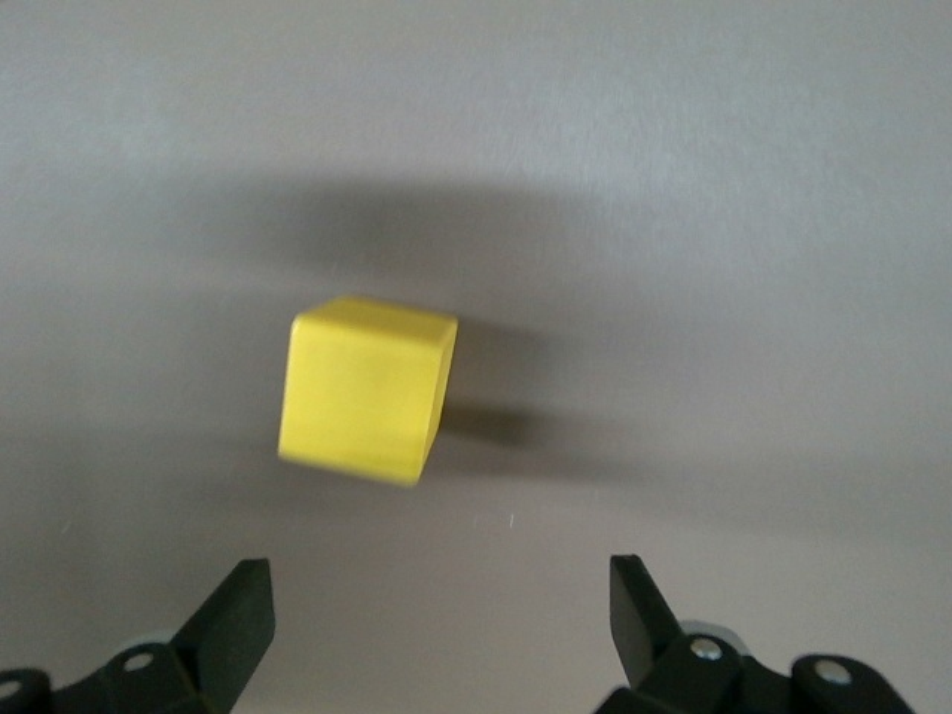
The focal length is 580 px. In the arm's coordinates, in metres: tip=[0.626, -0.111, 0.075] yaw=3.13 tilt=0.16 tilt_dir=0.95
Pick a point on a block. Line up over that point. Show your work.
Block: at (368, 360)
Where the gripper would land: (469, 452)
Gap right in the image ≈ -0.030 m
Gap up in the image ≈ 0.052 m
Image right, in the arm's axes = (cos(yaw), sin(yaw)) = (cos(3.13), sin(3.13)) = (-1.000, 0.012)
Image up, in the arm's axes = (-sin(yaw), cos(yaw)) = (-0.012, -1.000)
Move = gap right × image right + gap up × image up = -0.030 × (-1.000, 0.012) + 0.052 × (-0.012, -1.000) = (0.029, -0.052) m
Goal = tip + move = (0.626, -0.111) + (0.029, -0.052) = (0.655, -0.163) m
Distance to move = √(0.029² + (-0.052)²) = 0.060 m
Already lined up (within 0.02 m)? 0.060 ≥ 0.02, so no
